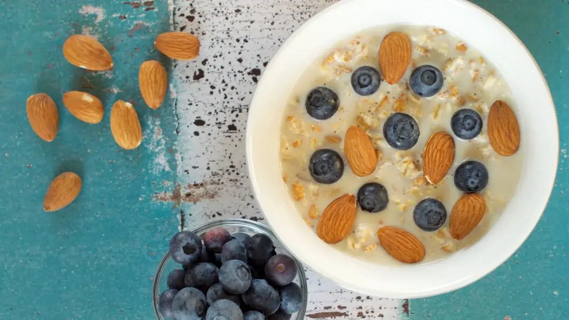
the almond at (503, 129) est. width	13 mm.
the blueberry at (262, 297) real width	14 mm.
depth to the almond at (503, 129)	267 mm.
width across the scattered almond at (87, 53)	15 mm.
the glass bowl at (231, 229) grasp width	59 mm.
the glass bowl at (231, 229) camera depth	287 mm.
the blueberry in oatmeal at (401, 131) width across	16 mm.
